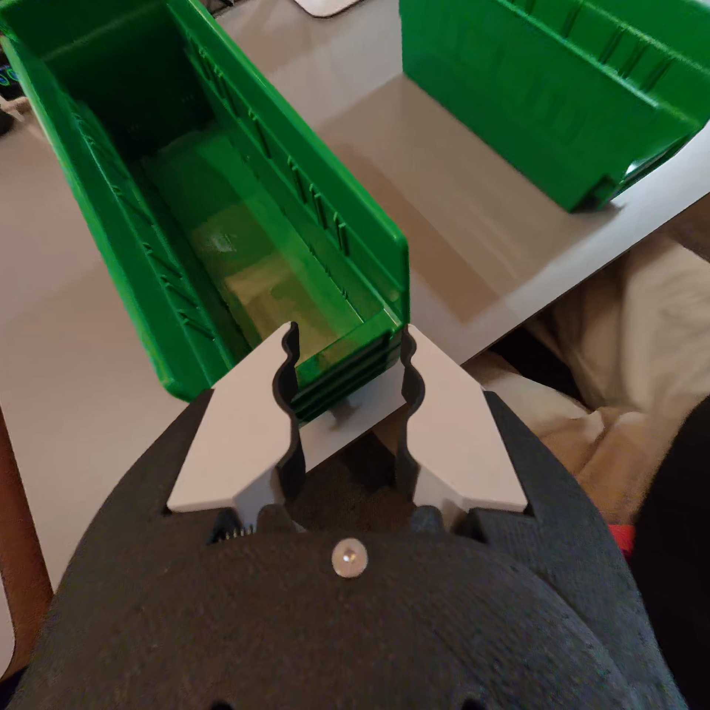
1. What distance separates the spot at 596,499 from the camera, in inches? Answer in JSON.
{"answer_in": 11.3}
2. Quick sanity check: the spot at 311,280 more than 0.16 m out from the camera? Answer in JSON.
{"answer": true}
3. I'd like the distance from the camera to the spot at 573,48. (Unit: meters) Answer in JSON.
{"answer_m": 0.209}
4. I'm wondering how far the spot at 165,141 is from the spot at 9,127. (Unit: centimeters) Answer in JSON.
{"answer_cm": 30.8}
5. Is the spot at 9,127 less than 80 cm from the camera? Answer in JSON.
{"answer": true}
